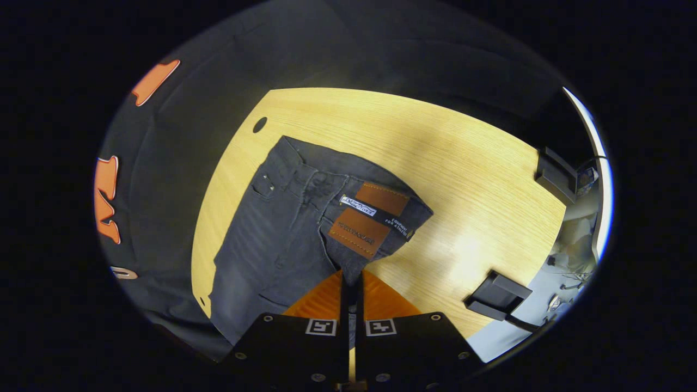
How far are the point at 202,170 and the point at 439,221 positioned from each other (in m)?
0.624

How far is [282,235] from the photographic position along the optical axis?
24.4 centimetres

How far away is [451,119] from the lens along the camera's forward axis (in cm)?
18.4

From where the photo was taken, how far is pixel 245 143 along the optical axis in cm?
38.1

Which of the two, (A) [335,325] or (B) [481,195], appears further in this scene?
(B) [481,195]

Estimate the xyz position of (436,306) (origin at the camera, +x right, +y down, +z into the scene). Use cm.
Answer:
(10.1, 13.9, 14.8)

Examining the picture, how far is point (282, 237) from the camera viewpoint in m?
0.243

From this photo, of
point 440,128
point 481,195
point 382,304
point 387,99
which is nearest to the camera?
point 382,304

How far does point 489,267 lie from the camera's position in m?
0.135

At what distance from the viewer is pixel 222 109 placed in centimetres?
33.5

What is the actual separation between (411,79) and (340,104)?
542mm

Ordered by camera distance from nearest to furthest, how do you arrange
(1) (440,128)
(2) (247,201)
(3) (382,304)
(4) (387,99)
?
(3) (382,304) → (1) (440,128) → (4) (387,99) → (2) (247,201)

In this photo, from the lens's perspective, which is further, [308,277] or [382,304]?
[308,277]

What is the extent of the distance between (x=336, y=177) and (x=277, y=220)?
0.403ft

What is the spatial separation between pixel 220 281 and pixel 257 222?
25.9cm

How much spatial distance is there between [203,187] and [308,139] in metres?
0.453

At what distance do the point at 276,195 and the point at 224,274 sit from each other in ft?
0.923

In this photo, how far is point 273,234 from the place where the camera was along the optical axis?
0.255 m

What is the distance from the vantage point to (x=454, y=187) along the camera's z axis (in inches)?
6.78

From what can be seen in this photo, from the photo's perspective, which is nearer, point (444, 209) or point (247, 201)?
point (444, 209)

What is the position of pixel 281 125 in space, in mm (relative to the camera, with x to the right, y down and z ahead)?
(-146, -183, 324)

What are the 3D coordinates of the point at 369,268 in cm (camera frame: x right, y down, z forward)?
(2.4, 9.1, 19.2)

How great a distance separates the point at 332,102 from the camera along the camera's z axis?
0.277 m
